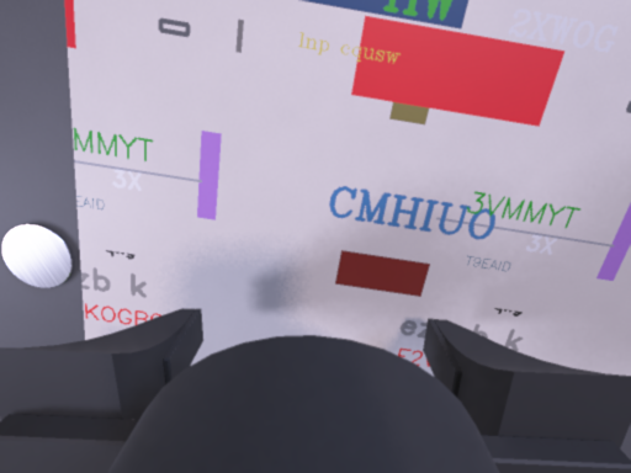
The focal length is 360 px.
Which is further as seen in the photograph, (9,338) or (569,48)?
(9,338)

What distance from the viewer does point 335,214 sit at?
118 mm

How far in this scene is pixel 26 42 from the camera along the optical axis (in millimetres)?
103

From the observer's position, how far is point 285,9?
0.327 feet

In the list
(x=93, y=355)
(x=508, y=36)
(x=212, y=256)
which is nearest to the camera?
(x=93, y=355)

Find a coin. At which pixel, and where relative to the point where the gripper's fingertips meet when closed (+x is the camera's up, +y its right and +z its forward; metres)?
[38,255], offset (0.024, -0.095, 0.007)

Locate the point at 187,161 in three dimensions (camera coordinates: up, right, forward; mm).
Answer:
(24, -41, 114)

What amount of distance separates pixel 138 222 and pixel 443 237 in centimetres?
10.3

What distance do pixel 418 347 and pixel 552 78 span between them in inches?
3.89

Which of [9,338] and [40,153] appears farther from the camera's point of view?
[9,338]

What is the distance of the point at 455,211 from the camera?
117 mm

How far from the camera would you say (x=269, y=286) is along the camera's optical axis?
0.127 m

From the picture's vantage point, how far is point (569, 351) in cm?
13.4

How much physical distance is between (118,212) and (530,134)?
13.5 cm

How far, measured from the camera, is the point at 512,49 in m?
0.102

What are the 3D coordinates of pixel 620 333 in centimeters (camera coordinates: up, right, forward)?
(-3.6, 11.3, 13.1)

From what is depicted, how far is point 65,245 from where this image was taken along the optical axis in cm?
12.2
